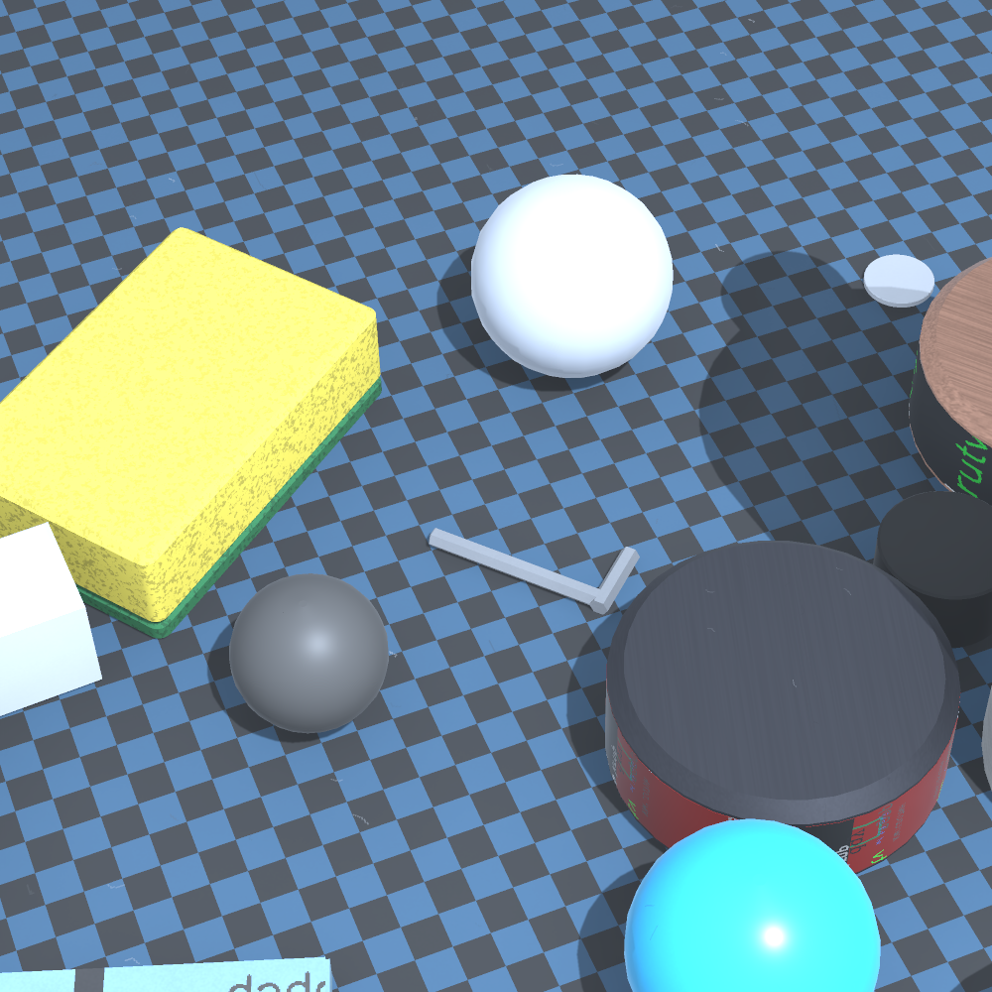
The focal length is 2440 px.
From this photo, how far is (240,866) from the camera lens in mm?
593

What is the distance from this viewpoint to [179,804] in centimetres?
60.5

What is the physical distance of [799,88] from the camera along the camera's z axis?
0.778 metres

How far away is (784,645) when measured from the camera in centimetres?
59.0

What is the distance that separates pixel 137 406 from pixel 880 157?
0.832ft

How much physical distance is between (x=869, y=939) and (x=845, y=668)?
0.258ft

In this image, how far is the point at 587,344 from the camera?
66.4 centimetres

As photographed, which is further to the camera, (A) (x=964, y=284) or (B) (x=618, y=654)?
(A) (x=964, y=284)

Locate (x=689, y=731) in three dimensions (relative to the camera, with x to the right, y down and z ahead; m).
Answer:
(0.046, 0.055, 0.574)

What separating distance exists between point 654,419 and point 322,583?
0.129 metres

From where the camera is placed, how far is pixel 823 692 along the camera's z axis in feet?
1.905

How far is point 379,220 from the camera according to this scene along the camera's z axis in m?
0.742

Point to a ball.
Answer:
(309, 653)

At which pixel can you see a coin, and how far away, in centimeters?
(899, 281), 71.8 centimeters

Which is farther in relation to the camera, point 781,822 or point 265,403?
point 265,403

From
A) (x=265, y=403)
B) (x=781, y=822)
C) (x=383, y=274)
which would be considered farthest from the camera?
(x=383, y=274)

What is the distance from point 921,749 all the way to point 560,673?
103mm

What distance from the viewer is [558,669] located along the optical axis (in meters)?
0.630

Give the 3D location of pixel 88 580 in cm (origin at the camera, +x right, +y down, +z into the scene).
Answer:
(-10.6, 2.2, 63.6)
